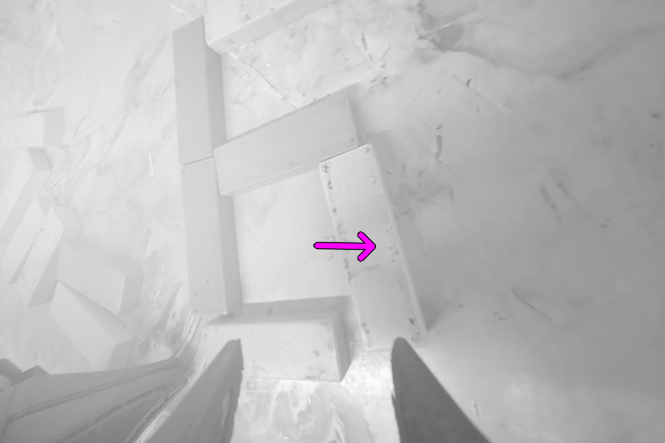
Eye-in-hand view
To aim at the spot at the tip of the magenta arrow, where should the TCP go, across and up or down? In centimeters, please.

2.5 centimetres right and 1.4 centimetres up

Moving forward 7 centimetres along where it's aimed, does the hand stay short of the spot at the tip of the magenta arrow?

no

